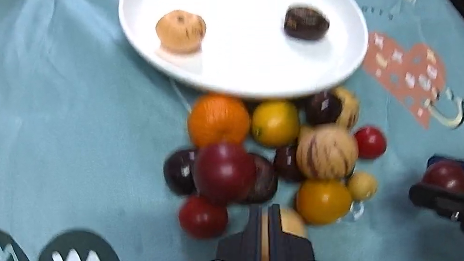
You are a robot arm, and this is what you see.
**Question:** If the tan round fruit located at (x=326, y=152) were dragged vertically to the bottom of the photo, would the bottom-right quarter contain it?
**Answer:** yes

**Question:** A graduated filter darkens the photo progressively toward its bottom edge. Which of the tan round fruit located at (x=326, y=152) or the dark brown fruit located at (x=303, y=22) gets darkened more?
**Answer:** the tan round fruit

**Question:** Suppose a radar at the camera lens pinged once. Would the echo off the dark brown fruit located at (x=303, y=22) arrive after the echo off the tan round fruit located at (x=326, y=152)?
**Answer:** yes

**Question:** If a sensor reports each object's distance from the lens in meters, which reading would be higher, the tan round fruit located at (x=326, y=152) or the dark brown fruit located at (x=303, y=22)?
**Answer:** the dark brown fruit

